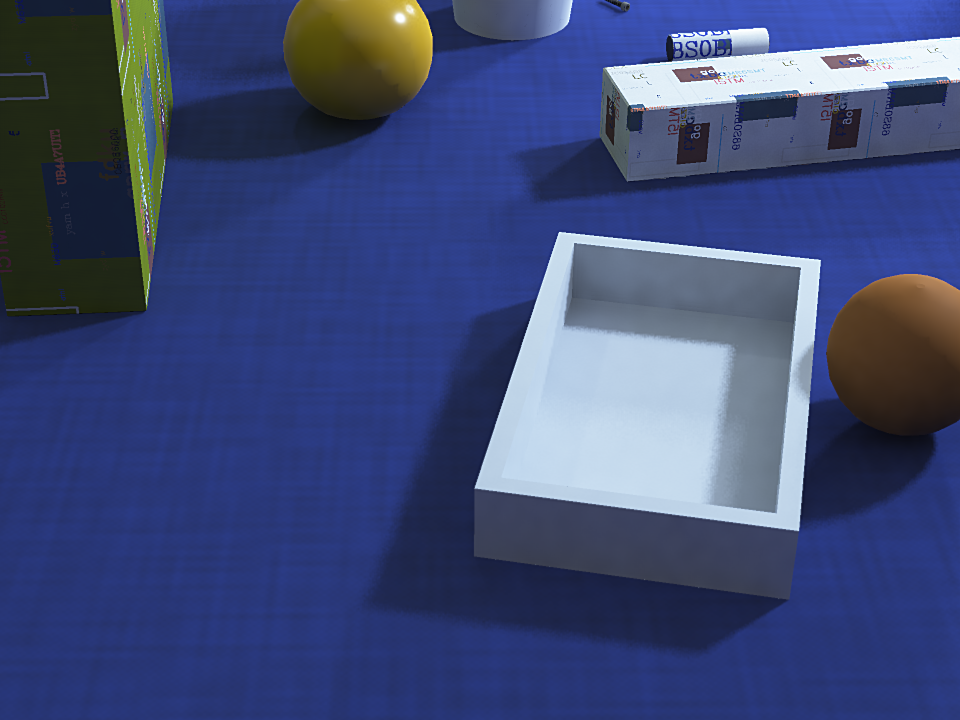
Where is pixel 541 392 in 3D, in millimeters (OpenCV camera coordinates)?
(22, 12, 638)

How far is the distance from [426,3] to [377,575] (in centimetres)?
46.5

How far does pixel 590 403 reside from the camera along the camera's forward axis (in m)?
0.639

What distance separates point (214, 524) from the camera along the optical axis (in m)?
0.585

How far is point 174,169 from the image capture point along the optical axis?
791 mm

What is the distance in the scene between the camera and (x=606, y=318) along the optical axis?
2.250 feet

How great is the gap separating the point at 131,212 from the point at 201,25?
0.283m

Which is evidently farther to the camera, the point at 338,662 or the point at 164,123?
the point at 164,123

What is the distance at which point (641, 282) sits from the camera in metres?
0.688

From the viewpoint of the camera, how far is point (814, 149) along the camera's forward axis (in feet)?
2.609

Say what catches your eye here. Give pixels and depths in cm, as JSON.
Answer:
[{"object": "tray", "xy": [656, 417], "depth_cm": 63.2}]

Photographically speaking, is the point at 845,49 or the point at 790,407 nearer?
the point at 790,407

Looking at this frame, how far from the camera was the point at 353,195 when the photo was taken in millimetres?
772

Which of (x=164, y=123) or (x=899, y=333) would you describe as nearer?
(x=899, y=333)

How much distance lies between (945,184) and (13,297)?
0.404 metres

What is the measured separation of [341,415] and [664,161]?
0.224 meters

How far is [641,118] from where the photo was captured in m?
0.767

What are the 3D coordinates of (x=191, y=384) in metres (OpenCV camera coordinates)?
(-0.106, 0.009, 0.652)
